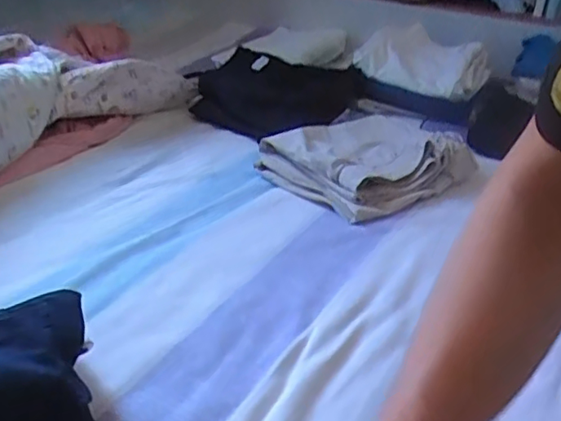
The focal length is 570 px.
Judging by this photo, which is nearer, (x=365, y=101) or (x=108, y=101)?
(x=108, y=101)

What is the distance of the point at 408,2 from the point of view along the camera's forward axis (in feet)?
4.29

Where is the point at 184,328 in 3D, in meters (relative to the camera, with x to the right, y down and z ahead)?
(-0.103, 0.127, 0.608)

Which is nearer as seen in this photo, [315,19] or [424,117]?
[424,117]

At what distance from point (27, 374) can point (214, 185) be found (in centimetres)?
49.0

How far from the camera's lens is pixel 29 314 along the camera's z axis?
1.506 feet

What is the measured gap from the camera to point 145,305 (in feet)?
2.09

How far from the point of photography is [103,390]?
534 mm

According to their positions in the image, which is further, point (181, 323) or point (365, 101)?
point (365, 101)

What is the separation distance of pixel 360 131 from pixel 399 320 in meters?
0.46

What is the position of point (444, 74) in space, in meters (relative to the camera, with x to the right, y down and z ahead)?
(0.303, -0.250, 1.069)

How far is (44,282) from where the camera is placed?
661 millimetres

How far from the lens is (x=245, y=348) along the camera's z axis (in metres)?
0.59

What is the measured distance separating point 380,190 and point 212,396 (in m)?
0.42

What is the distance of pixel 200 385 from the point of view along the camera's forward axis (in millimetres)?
547

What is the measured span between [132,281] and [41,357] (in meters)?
0.25

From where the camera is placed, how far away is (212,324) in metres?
0.62

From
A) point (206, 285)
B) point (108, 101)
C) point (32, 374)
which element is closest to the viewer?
point (32, 374)

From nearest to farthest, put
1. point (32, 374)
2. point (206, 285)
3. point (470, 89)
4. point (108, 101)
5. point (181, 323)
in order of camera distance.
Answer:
point (32, 374) < point (181, 323) < point (206, 285) < point (108, 101) < point (470, 89)

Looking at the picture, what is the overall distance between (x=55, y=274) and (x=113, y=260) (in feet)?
0.23

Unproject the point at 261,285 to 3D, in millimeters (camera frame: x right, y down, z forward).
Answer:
(-23, 91, 682)

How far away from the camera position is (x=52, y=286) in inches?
26.26

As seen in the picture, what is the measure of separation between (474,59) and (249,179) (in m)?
0.52
